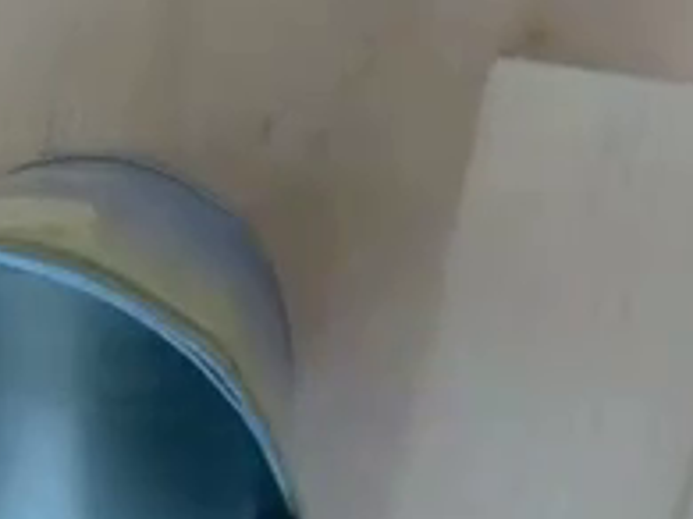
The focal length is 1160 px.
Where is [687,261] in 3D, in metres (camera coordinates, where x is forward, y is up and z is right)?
(0.191, -0.001, 0.052)

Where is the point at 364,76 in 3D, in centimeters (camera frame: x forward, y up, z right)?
(18.7, 2.8, 0.2)

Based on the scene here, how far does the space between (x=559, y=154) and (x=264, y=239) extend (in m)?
0.048

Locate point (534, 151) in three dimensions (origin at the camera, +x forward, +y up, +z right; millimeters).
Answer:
(188, 16, 28)

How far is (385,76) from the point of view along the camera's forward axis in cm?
18.7

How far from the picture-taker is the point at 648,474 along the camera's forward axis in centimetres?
19.7

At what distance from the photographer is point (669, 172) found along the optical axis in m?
0.188

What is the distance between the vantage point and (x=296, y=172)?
190mm

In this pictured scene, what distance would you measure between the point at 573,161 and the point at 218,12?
60mm

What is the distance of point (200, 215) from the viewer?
181 millimetres

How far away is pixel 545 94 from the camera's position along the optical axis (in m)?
0.187

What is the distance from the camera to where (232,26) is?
0.186m

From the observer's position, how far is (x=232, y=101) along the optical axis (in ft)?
0.617

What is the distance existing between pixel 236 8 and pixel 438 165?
4.0 cm

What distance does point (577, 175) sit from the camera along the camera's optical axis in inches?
7.43
